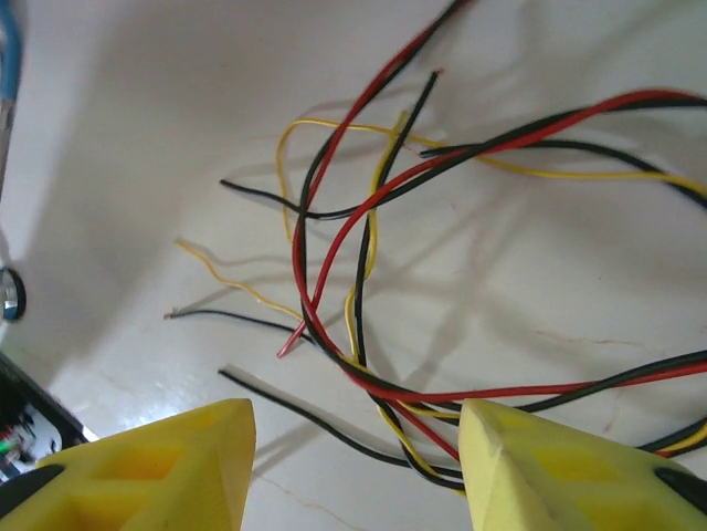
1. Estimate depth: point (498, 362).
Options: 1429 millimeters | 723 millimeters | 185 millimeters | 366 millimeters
185 millimeters
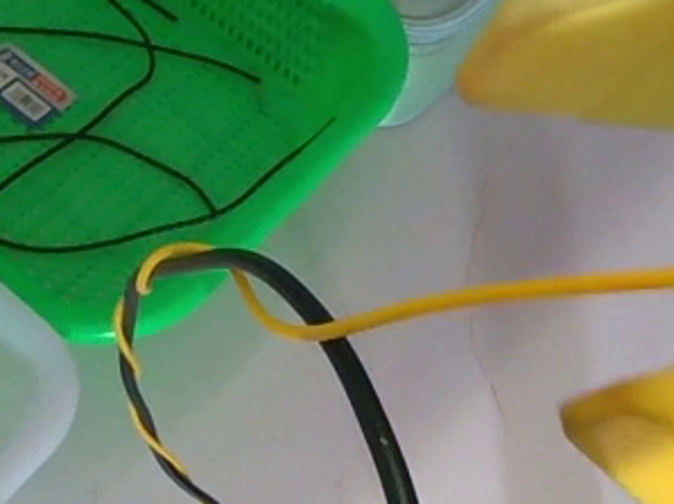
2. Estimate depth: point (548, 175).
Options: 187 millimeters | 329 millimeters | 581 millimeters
581 millimeters
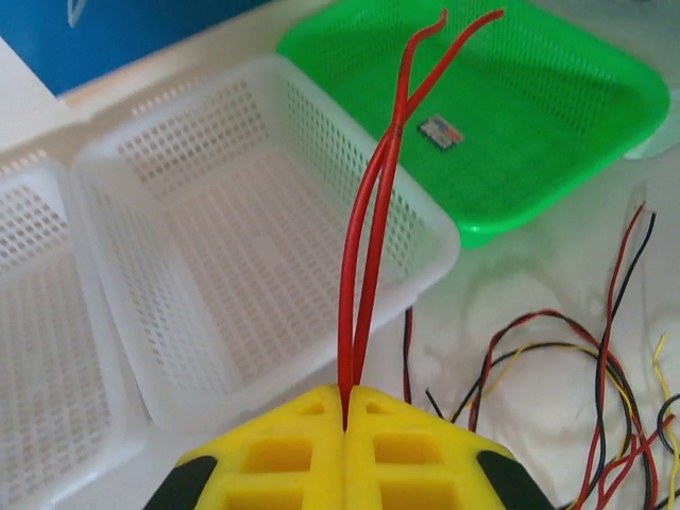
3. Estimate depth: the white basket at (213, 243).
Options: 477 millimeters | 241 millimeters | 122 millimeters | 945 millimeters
477 millimeters
